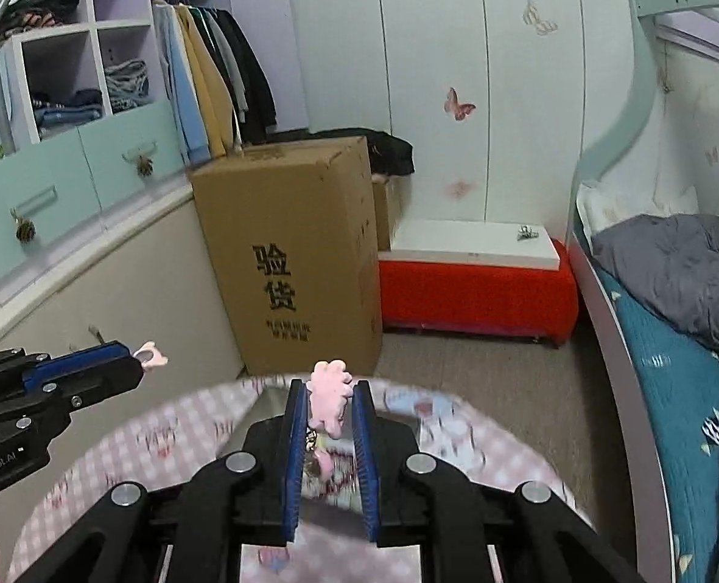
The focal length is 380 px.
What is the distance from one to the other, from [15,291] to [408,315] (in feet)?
4.28

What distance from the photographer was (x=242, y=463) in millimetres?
70

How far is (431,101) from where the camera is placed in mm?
1328

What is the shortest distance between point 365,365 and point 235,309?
0.47 metres

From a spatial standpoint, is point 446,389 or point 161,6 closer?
point 161,6

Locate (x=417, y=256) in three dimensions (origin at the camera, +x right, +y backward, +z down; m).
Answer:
(0.214, -1.376, -0.130)

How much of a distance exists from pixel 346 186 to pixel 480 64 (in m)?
0.83

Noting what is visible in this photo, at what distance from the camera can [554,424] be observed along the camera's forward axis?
1.10m

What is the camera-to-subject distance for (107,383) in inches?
5.49

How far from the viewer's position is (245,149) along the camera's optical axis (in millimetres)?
1184

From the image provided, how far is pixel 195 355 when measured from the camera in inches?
42.51

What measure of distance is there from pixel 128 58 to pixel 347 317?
1.11 m

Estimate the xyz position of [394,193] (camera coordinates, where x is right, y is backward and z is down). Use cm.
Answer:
(13.6, -141.0, -37.7)

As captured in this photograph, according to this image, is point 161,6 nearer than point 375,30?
Yes

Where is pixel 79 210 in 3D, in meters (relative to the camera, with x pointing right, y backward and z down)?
(-0.682, -0.724, -0.206)

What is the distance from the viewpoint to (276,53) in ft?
4.12

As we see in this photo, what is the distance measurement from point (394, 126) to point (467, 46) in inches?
18.06

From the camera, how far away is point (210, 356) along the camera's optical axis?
1159 mm

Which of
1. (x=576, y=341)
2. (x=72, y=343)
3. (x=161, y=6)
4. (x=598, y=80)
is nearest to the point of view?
(x=72, y=343)

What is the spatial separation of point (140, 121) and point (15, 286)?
575 millimetres

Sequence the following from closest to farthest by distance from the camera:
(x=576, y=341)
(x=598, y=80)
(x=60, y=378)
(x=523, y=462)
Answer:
(x=60, y=378) < (x=523, y=462) < (x=598, y=80) < (x=576, y=341)

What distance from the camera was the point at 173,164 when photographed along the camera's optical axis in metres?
1.02

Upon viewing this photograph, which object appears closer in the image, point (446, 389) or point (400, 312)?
point (446, 389)
